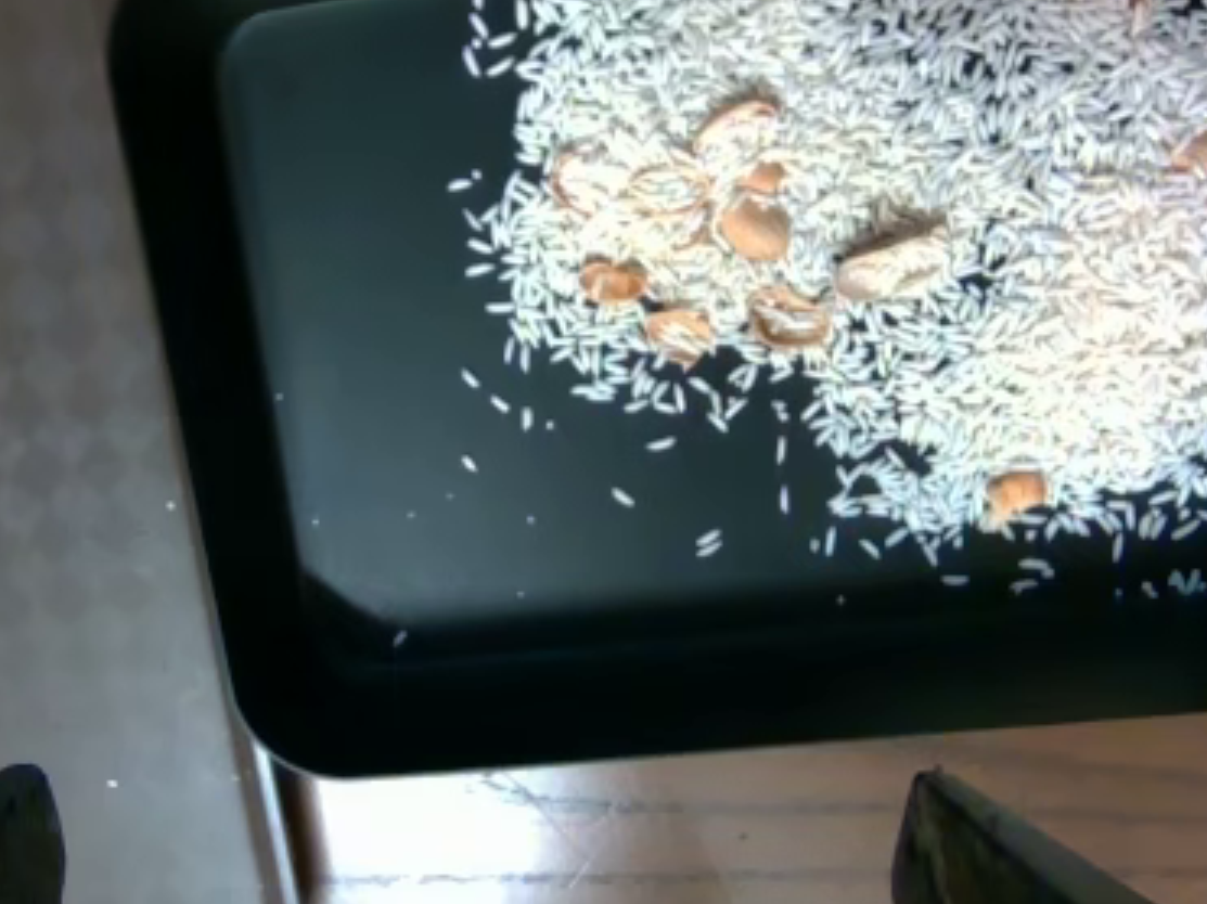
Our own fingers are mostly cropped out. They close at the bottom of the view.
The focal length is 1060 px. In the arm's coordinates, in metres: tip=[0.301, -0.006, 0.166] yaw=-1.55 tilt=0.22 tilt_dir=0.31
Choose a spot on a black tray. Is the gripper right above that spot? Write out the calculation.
Black tray: pixel (457, 632)
Going straight down, the gripper lands at: (514, 467)
Error right in the picture ≈ -0.014 m
Error up in the picture ≈ -0.045 m
Picture right, in the arm's axes = (cos(yaw), sin(yaw)) = (cos(-1.55), sin(-1.55)) = (0.021, -1.000)
Picture up, in the arm's axes = (-sin(yaw), cos(yaw)) = (1.000, 0.021)
Move = error right · picture right + error up · picture up = -0.014 · (0.021, -1.000) + (-0.045) · (1.000, 0.021) = (-0.045, 0.013) m
New position = tip + move = (0.301, -0.006) + (-0.045, 0.013) = (0.256, 0.007) m
Distance to move = √((-0.045)² + 0.013²) = 0.047 m
Lined up (within 0.02 m)? 0.047 ≥ 0.02, so no
